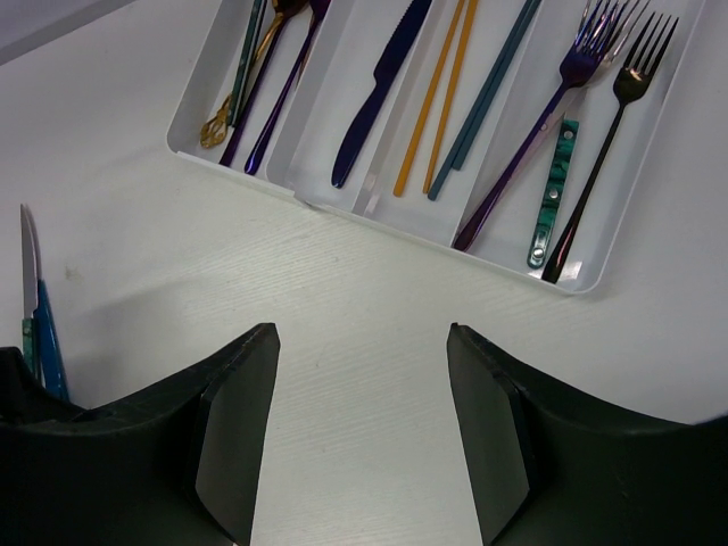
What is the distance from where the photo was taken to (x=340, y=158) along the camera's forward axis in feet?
1.25

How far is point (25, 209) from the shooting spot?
1.514ft

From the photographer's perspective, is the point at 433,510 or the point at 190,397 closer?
the point at 190,397

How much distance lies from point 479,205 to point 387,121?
0.10 meters

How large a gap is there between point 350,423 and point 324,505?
0.07m

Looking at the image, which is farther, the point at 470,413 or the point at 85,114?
the point at 85,114

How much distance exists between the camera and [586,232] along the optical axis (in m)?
0.33

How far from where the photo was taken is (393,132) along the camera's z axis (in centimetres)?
37.2

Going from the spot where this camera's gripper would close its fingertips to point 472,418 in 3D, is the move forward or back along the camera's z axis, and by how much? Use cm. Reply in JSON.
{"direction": "back", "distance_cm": 3.6}

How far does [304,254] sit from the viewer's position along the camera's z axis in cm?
38.6

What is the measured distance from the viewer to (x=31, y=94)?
18.73 inches

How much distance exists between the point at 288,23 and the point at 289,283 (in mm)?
240

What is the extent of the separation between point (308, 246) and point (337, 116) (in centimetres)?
11.5

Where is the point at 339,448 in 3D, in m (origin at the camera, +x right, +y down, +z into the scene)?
(-0.017, 0.144, 0.362)

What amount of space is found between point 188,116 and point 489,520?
39.6 cm

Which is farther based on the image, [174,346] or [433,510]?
[174,346]

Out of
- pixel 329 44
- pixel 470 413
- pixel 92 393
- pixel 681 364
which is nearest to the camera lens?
pixel 470 413

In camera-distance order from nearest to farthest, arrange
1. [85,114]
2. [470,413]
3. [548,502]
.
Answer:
[548,502]
[470,413]
[85,114]

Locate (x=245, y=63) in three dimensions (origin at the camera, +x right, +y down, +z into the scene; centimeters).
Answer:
(-10.3, -18.7, 40.0)

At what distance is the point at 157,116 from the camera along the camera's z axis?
43.5 cm

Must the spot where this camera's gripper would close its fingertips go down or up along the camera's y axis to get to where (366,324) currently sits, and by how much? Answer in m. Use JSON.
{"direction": "down", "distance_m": 0.023}

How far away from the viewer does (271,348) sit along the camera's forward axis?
14.2cm

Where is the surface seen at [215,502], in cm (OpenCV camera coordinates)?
(-2.9, 4.7, 8.9)

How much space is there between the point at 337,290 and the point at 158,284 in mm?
173

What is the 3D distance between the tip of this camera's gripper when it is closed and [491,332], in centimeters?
22.1

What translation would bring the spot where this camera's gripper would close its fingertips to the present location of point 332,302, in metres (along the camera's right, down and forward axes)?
(-0.023, 0.005, 0.227)

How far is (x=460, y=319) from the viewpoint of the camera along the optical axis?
1.149 feet
